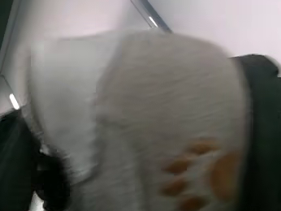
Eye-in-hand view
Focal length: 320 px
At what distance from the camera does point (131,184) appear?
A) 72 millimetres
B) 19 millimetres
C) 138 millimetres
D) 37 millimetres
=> A) 72 millimetres
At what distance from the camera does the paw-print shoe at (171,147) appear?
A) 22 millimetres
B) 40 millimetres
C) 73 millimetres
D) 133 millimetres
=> C) 73 millimetres
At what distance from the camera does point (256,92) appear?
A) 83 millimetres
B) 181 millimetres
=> A) 83 millimetres
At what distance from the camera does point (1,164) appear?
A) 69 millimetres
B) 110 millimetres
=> A) 69 millimetres
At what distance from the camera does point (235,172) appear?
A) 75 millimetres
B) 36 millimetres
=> A) 75 millimetres
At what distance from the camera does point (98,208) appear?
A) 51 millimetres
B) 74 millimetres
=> B) 74 millimetres
